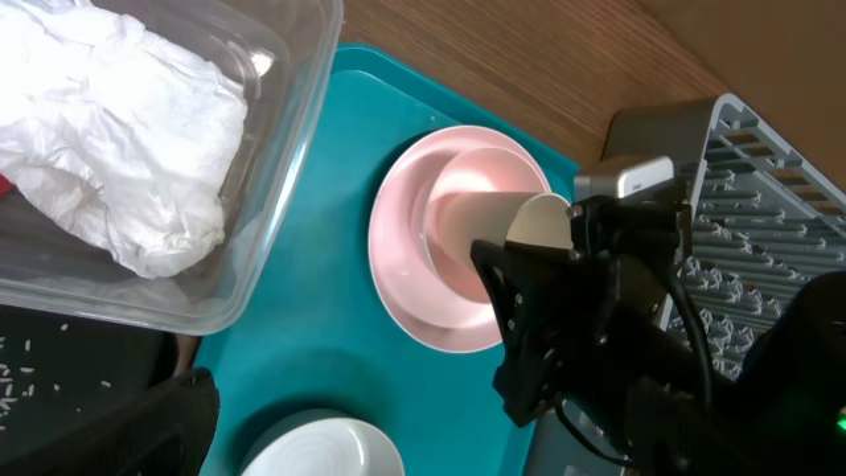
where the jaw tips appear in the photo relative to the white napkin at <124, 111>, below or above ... below
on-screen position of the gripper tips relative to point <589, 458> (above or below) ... above
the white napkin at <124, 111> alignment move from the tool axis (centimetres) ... 16 to the left, 3 up
